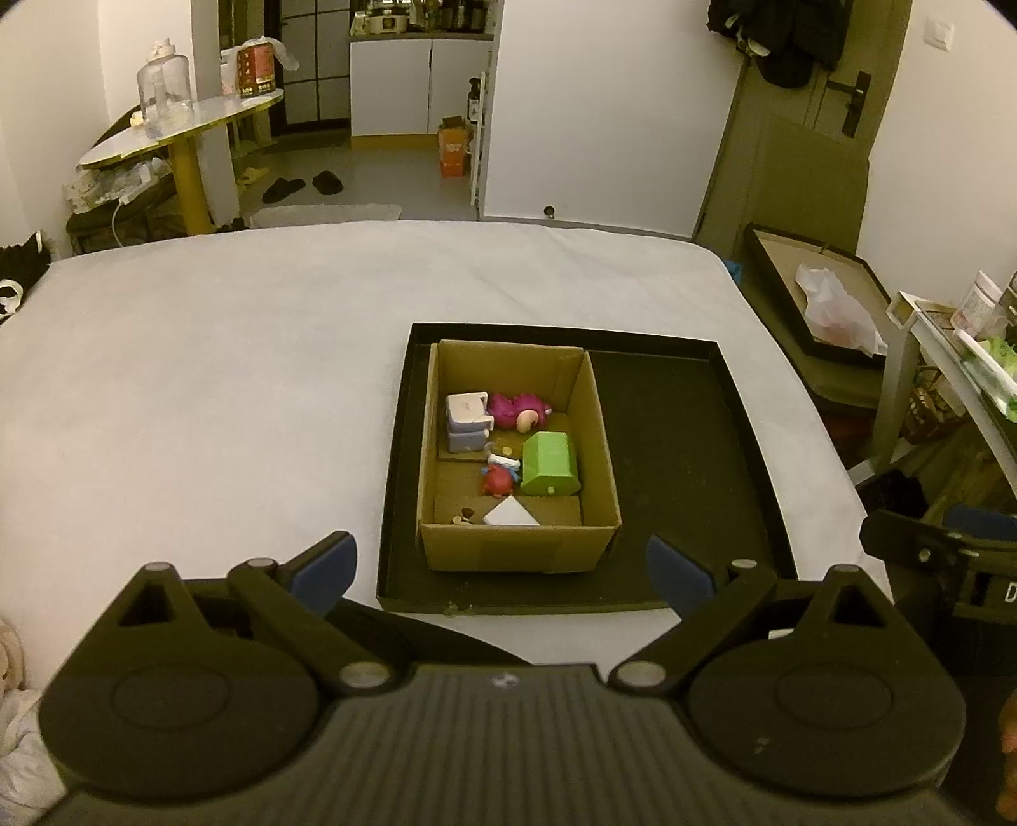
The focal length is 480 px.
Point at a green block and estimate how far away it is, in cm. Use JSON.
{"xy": [550, 462], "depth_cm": 40.7}
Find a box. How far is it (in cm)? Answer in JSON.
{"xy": [518, 547], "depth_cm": 34.4}
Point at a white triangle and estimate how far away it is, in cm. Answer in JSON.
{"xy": [510, 513], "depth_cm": 39.6}
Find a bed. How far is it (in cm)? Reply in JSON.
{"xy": [191, 394], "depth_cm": 49.0}
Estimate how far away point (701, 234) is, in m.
1.681
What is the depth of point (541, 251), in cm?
76.0
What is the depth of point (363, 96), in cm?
209.3
